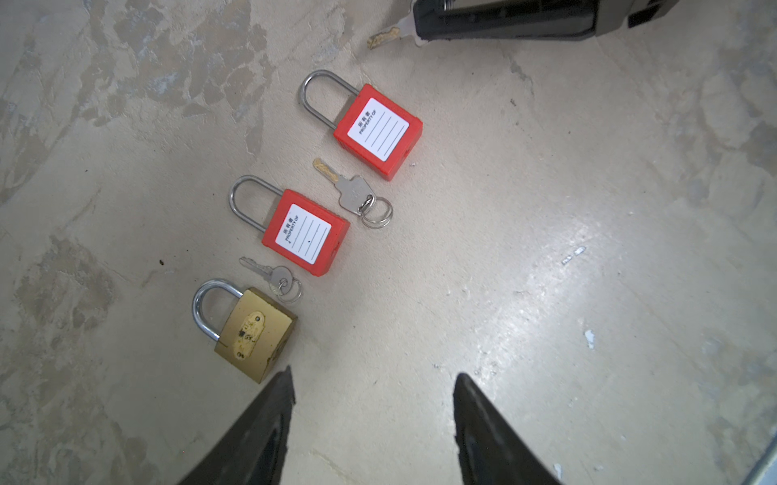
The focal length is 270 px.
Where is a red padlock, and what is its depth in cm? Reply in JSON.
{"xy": [378, 132], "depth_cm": 17.3}
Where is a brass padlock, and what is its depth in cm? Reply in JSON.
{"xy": [260, 324], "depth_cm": 18.2}
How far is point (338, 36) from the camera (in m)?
0.199
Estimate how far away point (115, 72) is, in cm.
22.2
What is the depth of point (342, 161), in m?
0.196
